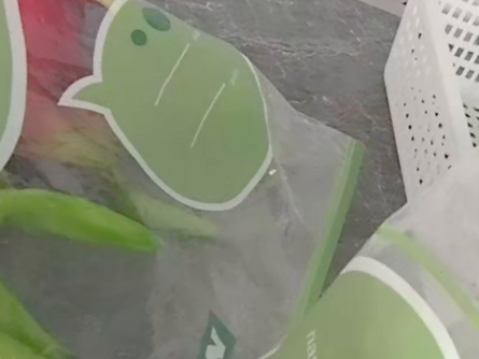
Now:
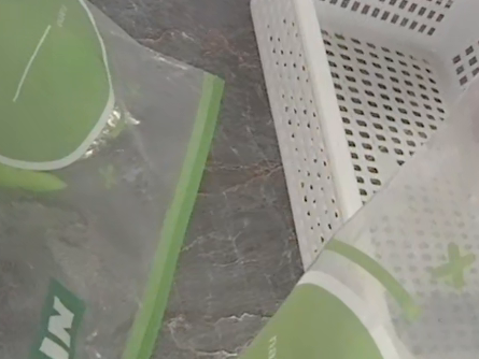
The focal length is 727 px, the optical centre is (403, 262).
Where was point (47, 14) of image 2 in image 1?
[222, 70]
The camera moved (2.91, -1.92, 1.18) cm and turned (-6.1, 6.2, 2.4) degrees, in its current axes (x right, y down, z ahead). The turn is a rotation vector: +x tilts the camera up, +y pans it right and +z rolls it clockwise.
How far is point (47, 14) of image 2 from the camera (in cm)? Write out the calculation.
Same point in image 1: (222, 70)
Lens distortion: small, but non-square pixels can throw off triangulation
Estimated depth ≈ 34.7 cm
